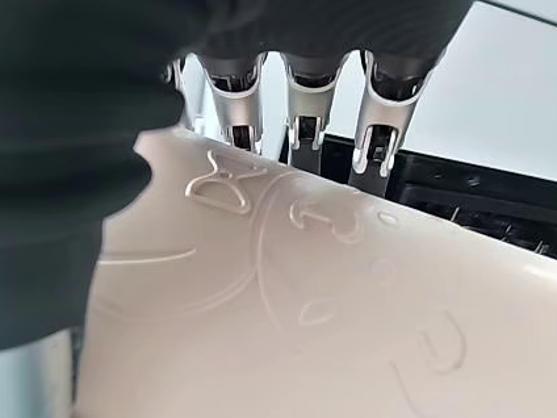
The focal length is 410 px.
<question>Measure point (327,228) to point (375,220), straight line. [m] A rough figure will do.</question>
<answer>0.01 m</answer>
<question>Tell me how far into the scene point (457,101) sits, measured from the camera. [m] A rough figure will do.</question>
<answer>0.28 m</answer>
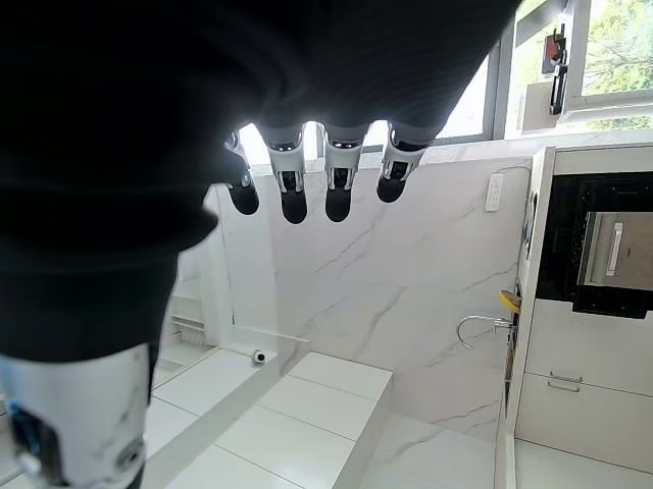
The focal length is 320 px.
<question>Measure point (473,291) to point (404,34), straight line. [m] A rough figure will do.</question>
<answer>2.31 m</answer>
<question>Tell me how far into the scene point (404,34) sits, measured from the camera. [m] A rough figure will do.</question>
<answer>0.05 m</answer>
